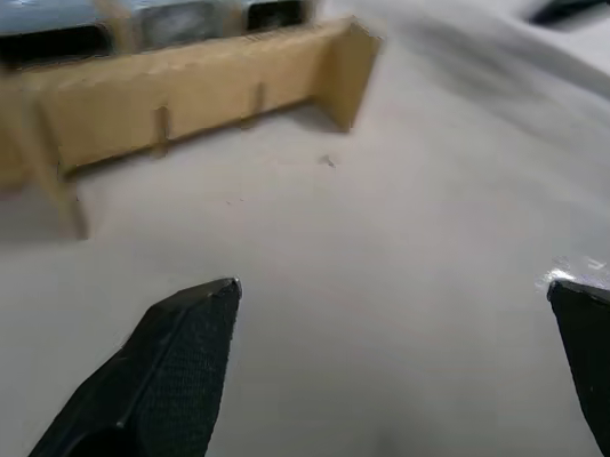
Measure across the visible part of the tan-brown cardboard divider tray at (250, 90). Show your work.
True size: about 13.0 cm
Edges: (45, 123), (370, 71)
Size in the image = sqrt((370 - 45)^2 + (123 - 71)^2) = 329 px
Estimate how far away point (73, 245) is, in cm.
13.3
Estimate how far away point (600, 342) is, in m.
0.08
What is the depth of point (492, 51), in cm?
33.6
